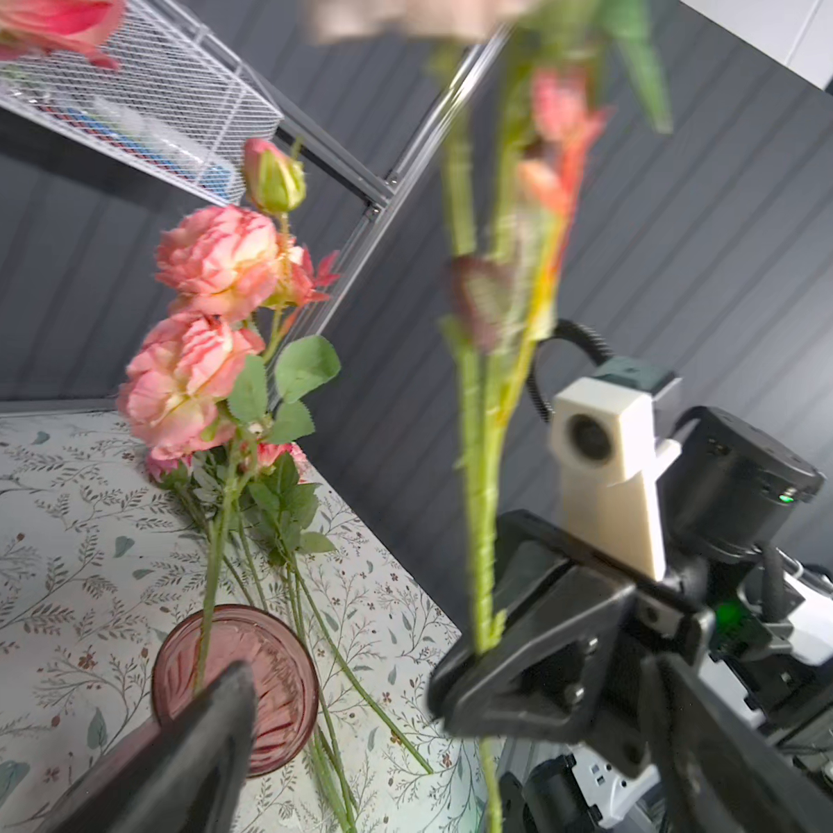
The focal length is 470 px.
In the unaltered camera image, is the pink vase to the right or left of the gripper?
Options: right | left
Answer:
left
From the camera's perspective, if the gripper moves sideways to knock the pink rose at (184, 368) aside, is the gripper side farthest from the pink rose at (184, 368) its right or left?
Options: right | left
Answer:
right
Turning the image 90 degrees counterclockwise, in which half would the pink rose at (184, 368) land, bottom or top?
Options: top | bottom
Answer:
bottom
If the camera focused exactly on the pink vase, would the pink rose at (184, 368) be blurred because it lies behind the focus or in front of the focus?
Options: in front of the focus | behind the focus
Answer:
in front of the focus
If the pink rose at (184, 368) and the pink vase were towed in a line straight toward the camera, would the pink vase be in front?
Options: yes | no
Answer:
no
Scrolling through this picture from its lower end, which of the pink rose at (184, 368) or the pink vase do you come across first?
Options: the pink rose | the pink vase
Answer:
the pink vase
